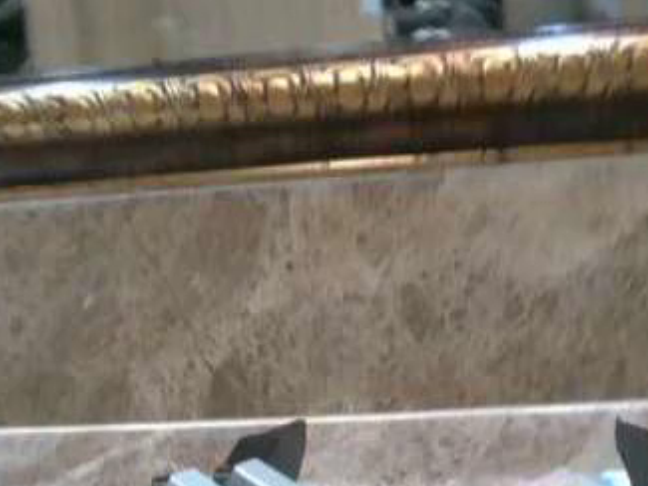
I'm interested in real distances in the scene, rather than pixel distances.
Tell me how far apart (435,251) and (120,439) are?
0.751 ft

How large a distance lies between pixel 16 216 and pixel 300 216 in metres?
0.177

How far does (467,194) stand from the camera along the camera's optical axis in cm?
36.9

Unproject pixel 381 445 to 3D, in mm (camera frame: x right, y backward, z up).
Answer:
(37, -402, -94)

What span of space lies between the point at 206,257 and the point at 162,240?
2.8cm

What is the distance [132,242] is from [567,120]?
0.872 ft

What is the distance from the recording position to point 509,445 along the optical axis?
38.1cm

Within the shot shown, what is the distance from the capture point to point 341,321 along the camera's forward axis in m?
0.409

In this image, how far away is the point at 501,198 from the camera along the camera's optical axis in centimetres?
36.6

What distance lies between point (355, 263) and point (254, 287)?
65 millimetres

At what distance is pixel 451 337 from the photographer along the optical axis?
0.397 m

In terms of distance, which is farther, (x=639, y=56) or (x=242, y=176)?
(x=242, y=176)

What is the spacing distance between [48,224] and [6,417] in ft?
0.388

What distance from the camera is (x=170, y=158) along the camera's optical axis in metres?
0.399

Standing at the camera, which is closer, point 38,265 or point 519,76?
point 519,76

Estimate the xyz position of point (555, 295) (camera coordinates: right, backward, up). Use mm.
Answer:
(139, -375, -24)

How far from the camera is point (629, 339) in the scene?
0.374m

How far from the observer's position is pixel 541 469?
0.361 metres

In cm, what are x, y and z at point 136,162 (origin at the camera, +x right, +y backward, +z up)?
(-10.8, -40.4, 3.6)

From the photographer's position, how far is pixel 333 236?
394mm

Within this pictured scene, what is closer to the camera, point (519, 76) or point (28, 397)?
point (519, 76)
